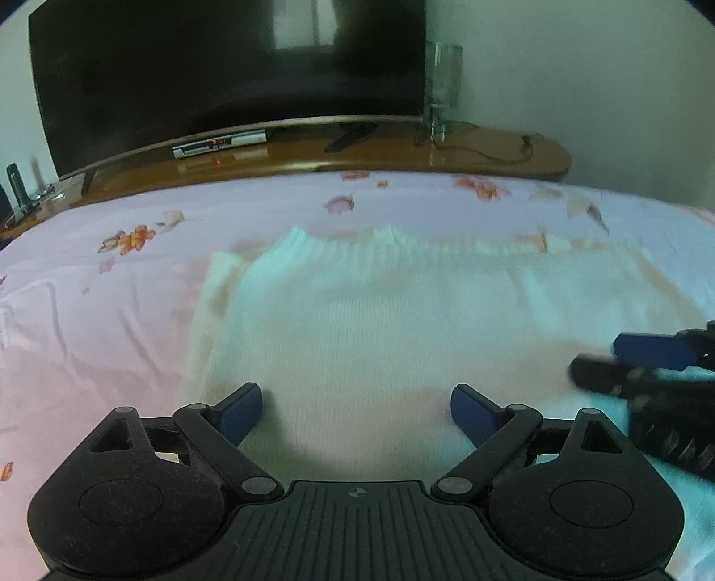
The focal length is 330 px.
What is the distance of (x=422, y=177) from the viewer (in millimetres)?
372

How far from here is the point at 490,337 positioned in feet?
0.62

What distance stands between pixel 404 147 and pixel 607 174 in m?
0.92

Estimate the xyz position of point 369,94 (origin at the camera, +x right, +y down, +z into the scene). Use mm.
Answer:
(25, -507, 681)

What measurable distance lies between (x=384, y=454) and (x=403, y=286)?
0.380ft

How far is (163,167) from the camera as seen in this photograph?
2.547 ft

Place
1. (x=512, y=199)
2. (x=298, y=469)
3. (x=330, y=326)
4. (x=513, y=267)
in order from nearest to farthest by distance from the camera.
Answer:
(x=298, y=469)
(x=330, y=326)
(x=513, y=267)
(x=512, y=199)

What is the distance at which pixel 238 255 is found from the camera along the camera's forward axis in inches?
9.76

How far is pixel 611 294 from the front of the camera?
0.705 feet

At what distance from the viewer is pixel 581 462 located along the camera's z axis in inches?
2.34

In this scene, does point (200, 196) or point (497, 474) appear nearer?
point (497, 474)

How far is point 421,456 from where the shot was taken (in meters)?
0.14

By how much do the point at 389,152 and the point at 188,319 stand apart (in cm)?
63.2

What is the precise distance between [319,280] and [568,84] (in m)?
1.19

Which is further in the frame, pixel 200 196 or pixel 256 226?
pixel 200 196

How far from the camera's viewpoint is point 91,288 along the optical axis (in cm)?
23.2

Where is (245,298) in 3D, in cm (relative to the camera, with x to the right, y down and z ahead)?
(-7.5, -0.7, 21.2)
